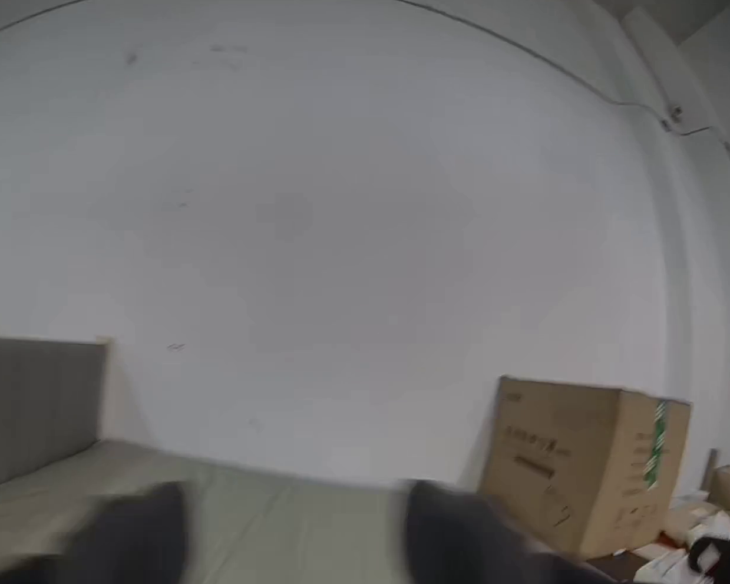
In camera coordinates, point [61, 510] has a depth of 16 inches.
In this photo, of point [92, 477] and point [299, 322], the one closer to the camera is point [92, 477].
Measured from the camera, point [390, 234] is 52 inches away.
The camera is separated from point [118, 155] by 47 inches.
